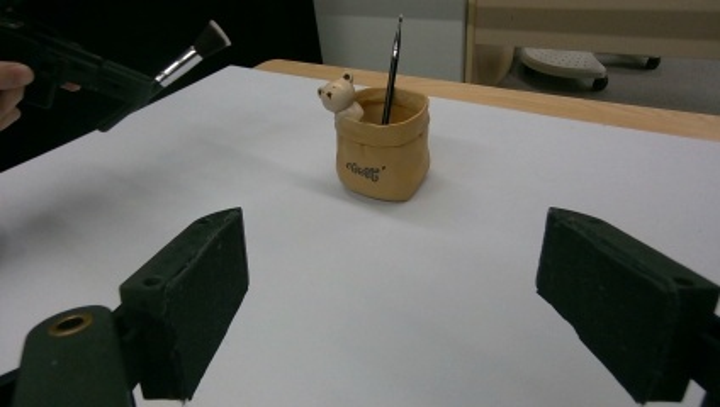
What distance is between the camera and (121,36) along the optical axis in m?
1.18

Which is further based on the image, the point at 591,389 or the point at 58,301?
the point at 58,301

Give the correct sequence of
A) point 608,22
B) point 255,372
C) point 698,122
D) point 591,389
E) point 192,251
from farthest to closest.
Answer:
1. point 608,22
2. point 698,122
3. point 255,372
4. point 591,389
5. point 192,251

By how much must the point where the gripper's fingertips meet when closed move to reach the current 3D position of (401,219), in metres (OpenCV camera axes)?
(0.026, 0.007, 0.193)

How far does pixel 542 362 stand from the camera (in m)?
0.20

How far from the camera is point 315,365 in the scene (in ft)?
0.72

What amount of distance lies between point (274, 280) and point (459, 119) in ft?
0.90

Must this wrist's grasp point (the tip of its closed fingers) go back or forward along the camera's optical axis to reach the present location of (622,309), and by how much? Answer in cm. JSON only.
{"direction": "back", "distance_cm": 4.0}

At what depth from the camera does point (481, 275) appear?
25.2 centimetres

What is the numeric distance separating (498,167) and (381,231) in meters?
0.13

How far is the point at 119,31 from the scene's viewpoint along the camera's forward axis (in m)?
1.17

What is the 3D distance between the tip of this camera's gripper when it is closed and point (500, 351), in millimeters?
144

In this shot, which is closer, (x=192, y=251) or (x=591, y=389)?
(x=192, y=251)

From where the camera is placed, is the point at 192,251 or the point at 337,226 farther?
the point at 337,226

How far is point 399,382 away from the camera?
204mm

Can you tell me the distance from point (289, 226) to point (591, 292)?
0.858ft

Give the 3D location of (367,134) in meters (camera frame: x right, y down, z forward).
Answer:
(0.007, -0.053, 0.284)

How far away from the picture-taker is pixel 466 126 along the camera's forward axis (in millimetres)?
405

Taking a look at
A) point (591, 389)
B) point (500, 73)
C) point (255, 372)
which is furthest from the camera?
point (500, 73)

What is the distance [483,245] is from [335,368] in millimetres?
137

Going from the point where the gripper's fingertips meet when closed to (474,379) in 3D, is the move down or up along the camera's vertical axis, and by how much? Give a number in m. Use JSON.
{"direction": "down", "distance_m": 0.089}

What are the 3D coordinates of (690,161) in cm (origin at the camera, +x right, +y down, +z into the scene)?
(28.3, -3.5, 31.2)

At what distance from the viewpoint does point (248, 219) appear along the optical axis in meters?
0.33

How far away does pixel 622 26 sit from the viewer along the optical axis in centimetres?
117.3

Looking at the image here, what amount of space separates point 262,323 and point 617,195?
287 mm

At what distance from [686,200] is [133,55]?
145.7 centimetres

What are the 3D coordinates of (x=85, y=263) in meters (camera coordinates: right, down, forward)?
(-0.234, 0.052, 0.314)
